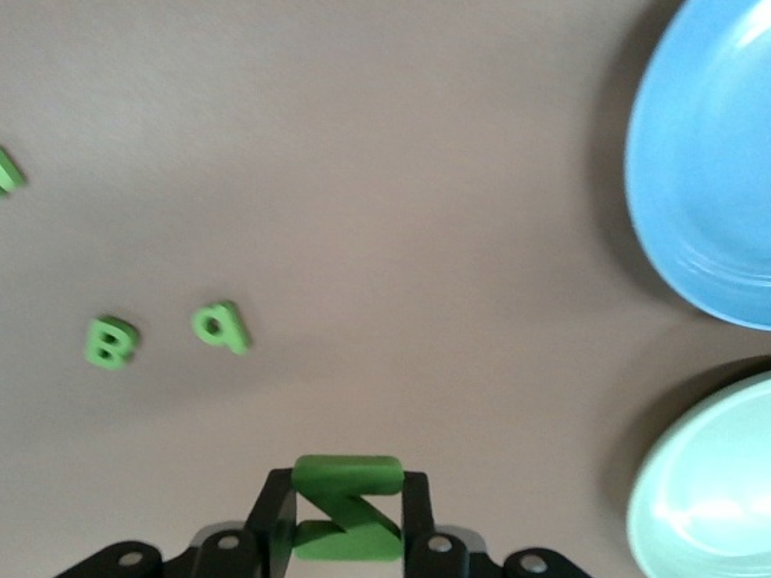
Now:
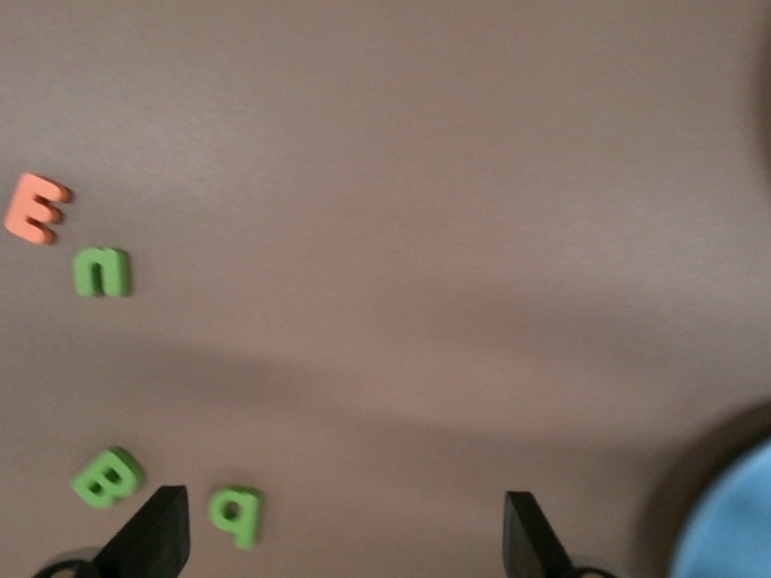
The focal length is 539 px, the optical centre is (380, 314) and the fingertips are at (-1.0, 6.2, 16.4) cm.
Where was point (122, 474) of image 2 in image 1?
[116, 335]
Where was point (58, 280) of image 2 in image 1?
out of view
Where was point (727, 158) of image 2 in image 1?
out of view
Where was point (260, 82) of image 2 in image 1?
out of view
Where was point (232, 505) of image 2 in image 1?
[212, 321]
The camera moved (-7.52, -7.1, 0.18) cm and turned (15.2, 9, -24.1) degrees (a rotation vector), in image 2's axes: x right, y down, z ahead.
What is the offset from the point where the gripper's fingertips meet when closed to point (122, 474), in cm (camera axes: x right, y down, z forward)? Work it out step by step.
In image 1: (116, 335)
Lens distortion: small
With the camera's turn undone = (116, 335) rotated by (-15.2, -9, 24.1) degrees = (-18, 343)
Parallax in x = -18 - 122 = -140 px
Pixels from centre = -18 - 380 = -398 px
Depth = (focal length × move right - pixels from centre × move ahead) / parallax = (539 × (-7.52) - (-398) × 0.18) / (-140) = (-4053.28 - (-71.64)) / (-140) = -3981.64 / (-140) = 28.4 cm
Right of the camera ≈ -13.8 cm
Down from the camera ≈ 8.6 cm
Offset = (right, down, depth) - fingertips = (-13.8, 8.6, 28.4) - (-1.0, 6.2, 16.4) = (-12.8, 2.4, 12.0) cm
Between the fingers? no
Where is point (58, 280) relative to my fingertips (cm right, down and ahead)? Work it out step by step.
In image 1: out of view, so can't triangulate
Depth by eye ≈ 27.6 cm
Right of the camera ≈ -16.7 cm
Down from the camera ≈ -1.8 cm
Offset = (right, down, depth) - fingertips = (-16.7, -1.8, 27.6) - (-1.0, 6.2, 16.4) = (-15.7, -8.0, 11.2) cm
Between the fingers? no
